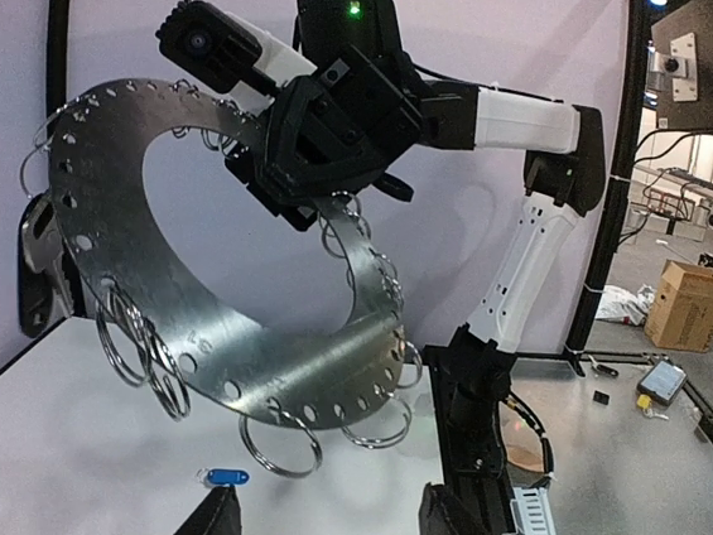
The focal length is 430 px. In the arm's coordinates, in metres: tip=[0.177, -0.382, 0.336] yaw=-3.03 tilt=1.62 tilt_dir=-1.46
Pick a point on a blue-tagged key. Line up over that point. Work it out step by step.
Blue-tagged key: pixel (216, 476)
Spot straight below the gripper: below the picture
Error right in the picture ≈ -0.117 m
Error up in the picture ≈ 0.287 m
Picture right, in the arm's axes = (cos(yaw), sin(yaw)) = (cos(-3.03), sin(-3.03)) = (-0.994, -0.111)
Picture up, in the arm's axes = (-sin(yaw), cos(yaw)) = (0.111, -0.994)
Move = error right × picture right + error up × picture up = -0.117 × (-0.994, -0.111) + 0.287 × (0.111, -0.994) = (0.148, -0.272) m
Target = tip + move = (0.177, -0.382) + (0.148, -0.272) = (0.325, -0.654) m
Distance to move = √(0.148² + (-0.272)²) = 0.310 m
Lined up to begin with (within 0.02 m)? 0.310 ≥ 0.02, so no
